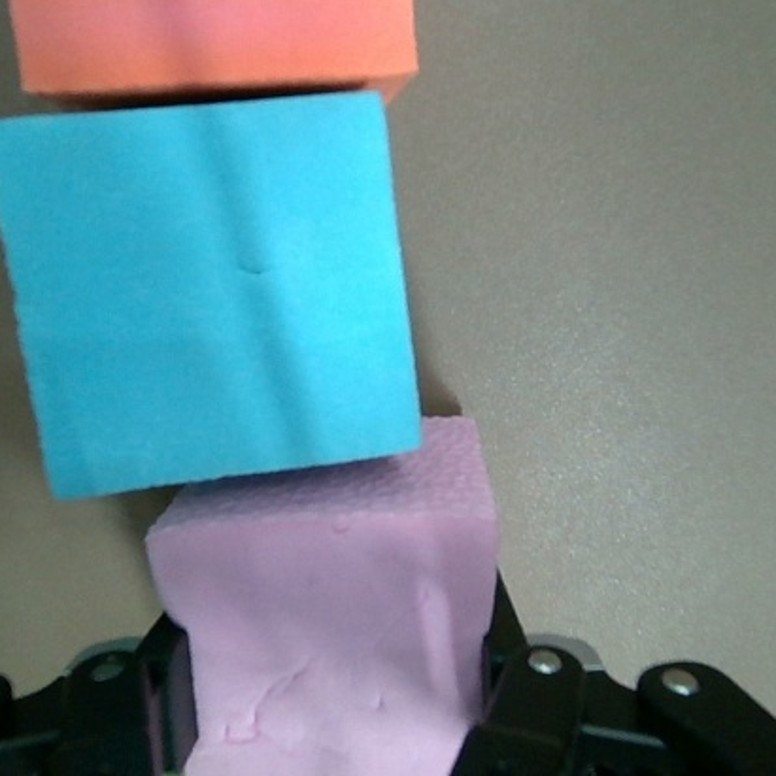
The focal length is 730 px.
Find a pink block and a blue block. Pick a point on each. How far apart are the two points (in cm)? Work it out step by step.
Pink block: at (329, 591), depth ≈ 11.9 cm
Blue block: at (204, 257), depth ≈ 11.0 cm
Offset in the image plane ≈ 5.7 cm
Depth offset = 11.9 - 11.0 = 0.9 cm
Distance = sqrt(offset in the image plane^2 + depth offset^2) = sqrt(5.7^2 + 0.9^2) = 5.8 cm
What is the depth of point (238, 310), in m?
0.112
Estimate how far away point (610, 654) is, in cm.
19.5
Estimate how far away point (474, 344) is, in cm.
17.8
